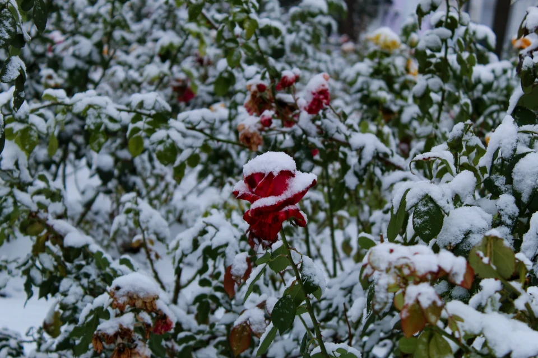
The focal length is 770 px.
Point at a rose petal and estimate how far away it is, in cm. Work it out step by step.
Pixel: (286, 196)
Edges: (250, 215), (316, 177)
Span in pixels = sqrt((316 - 250)^2 + (215 - 177)^2) = 76 px
Actual span: about 6.6 cm
Distance = focal length * actual span / span in pixels = 770 * 6.6 / 76 = 66.9 cm
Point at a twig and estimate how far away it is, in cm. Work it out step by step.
Pixel: (348, 324)
Edges: (344, 303), (351, 345)
Span in pixels = sqrt((351 - 344)^2 + (345 - 303)^2) = 43 px
Actual span: about 5.1 cm
Distance = focal length * actual span / span in pixels = 770 * 5.1 / 43 = 91.3 cm
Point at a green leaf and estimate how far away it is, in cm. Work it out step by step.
Pixel: (397, 219)
Edges: (389, 241), (407, 189)
Span in pixels = sqrt((407 - 389)^2 + (241 - 189)^2) = 55 px
Actual span: about 4.9 cm
Distance = focal length * actual span / span in pixels = 770 * 4.9 / 55 = 68.6 cm
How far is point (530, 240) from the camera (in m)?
0.68
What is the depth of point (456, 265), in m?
0.55
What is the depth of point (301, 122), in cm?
105.0
